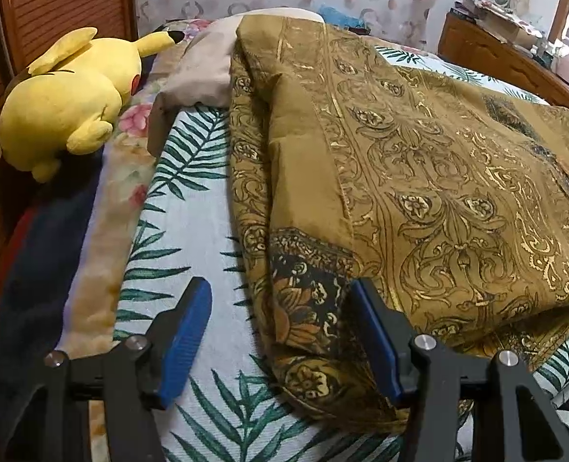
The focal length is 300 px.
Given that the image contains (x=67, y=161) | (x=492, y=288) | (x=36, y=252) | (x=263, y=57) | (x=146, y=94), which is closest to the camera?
(x=492, y=288)

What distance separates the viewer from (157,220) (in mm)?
155

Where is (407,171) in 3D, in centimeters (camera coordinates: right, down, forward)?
(7.1, -3.3, 15.9)

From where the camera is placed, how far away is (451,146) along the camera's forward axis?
0.578 feet

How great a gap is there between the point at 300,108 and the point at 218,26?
0.204 m

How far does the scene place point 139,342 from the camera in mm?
75

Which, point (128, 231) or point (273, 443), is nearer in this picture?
point (273, 443)

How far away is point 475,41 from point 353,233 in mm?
2219

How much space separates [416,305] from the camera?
0.386 ft

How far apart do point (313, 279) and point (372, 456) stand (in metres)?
0.083

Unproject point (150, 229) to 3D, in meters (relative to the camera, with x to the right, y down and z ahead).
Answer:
(-0.073, 0.000, 0.152)

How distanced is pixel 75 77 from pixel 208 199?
47.7 centimetres

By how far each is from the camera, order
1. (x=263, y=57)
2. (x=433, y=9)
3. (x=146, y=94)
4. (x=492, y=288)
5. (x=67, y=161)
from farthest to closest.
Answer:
(x=433, y=9)
(x=146, y=94)
(x=67, y=161)
(x=263, y=57)
(x=492, y=288)

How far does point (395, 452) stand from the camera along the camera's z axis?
95 millimetres

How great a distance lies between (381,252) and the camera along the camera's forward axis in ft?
0.422

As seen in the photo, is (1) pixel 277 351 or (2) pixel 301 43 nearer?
(1) pixel 277 351

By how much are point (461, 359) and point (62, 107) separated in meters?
0.551

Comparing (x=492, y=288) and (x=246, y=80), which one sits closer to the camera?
(x=492, y=288)

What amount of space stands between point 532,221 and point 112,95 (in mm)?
635

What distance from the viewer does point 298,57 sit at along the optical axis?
21.0cm

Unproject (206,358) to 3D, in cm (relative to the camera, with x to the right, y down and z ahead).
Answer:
(-3.3, 5.5, 11.6)

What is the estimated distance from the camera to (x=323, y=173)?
0.493 ft

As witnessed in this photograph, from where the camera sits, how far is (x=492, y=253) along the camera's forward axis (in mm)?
131
